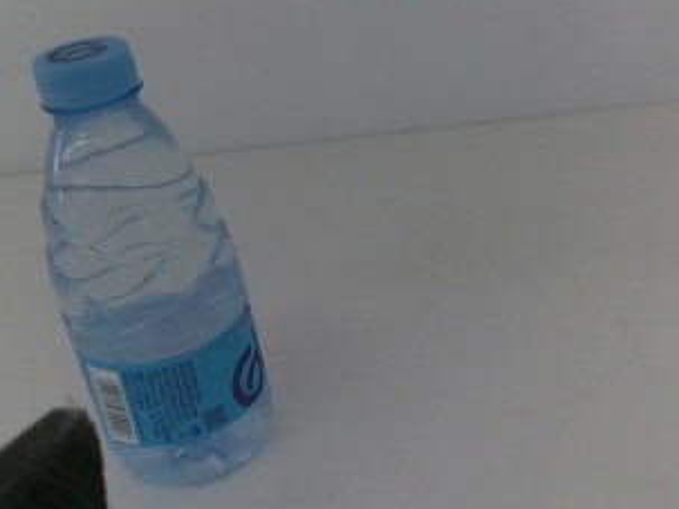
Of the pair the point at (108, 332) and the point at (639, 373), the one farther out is the point at (639, 373).
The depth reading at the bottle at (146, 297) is 13.6 in.
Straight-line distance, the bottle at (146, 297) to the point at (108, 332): 0.8 in.
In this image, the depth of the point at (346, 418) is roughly 16.2 in.
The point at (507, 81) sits 24.5 in from the camera.
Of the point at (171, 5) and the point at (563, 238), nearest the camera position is the point at (563, 238).
